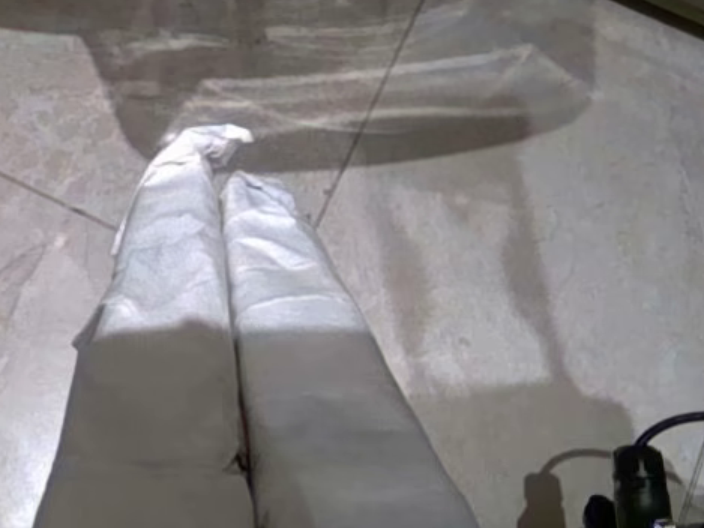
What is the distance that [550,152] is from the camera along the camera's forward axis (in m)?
0.87

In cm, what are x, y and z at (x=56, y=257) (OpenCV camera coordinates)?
(-23.9, -0.5, 76.1)

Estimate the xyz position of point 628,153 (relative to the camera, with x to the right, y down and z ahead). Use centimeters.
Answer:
(22.2, -9.3, 88.5)

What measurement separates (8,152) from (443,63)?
1.251 ft

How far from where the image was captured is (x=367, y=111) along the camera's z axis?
850 millimetres

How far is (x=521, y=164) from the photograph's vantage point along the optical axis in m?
0.86

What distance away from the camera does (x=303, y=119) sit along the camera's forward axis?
2.746 feet

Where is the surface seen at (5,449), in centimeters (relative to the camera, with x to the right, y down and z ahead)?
(-26.5, 14.4, 71.4)

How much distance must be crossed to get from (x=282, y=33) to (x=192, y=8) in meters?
0.08

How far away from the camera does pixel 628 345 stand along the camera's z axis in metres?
0.84

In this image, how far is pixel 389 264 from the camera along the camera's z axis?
81.6 cm

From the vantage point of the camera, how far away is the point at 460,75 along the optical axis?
87.6cm

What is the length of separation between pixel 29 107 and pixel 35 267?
14.2 cm

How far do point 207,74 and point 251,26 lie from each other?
6.1 centimetres

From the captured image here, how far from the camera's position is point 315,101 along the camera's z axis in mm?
843

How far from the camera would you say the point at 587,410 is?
81.4 cm
